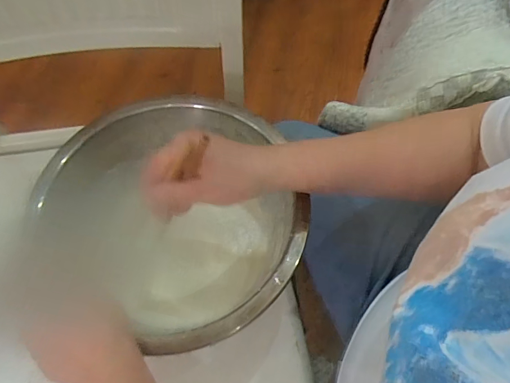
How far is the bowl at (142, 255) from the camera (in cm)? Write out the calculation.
Opposite edges: (25, 224), (309, 224)
Physical size ≈ 31.3 cm
Size in the image = 309 − 25 = 284 px
Focal length ≈ 370 px
Distance from the camera = focal length × physical size ÷ size in the image = 370 × 31.3 ÷ 284 = 40.8 cm
